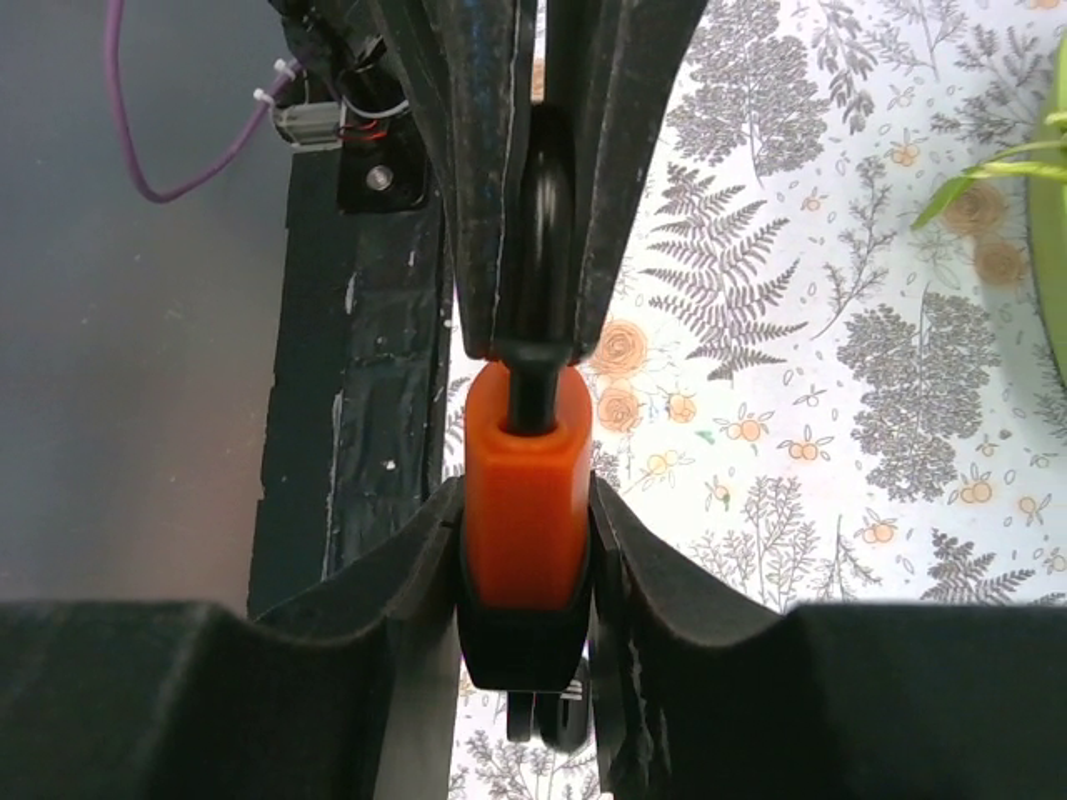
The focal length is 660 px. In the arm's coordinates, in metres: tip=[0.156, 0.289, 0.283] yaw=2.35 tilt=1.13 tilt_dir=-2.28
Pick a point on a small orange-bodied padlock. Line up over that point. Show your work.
Small orange-bodied padlock: pixel (525, 484)
Where the gripper would land: (528, 491)
Offset right in the picture ~ 0.010 m
Offset up in the picture ~ -0.006 m
Picture right, in the arm's axes = (cos(yaw), sin(yaw)) = (cos(2.35), sin(2.35)) = (-0.703, 0.711)
Picture up, in the arm's axes = (-sin(yaw), cos(yaw)) = (-0.711, -0.703)
Move = offset right * picture right + offset up * picture up = 0.010 * (-0.703, 0.711) + (-0.006) * (-0.711, -0.703) = (-0.003, 0.011) m
Goal = tip + move = (0.156, 0.289) + (-0.003, 0.011) = (0.153, 0.300) m
Length of the move = sqrt((-0.003)**2 + 0.011**2) = 0.011 m
Lined up before the move (within 0.02 m)? 0.011 < 0.02, so yes
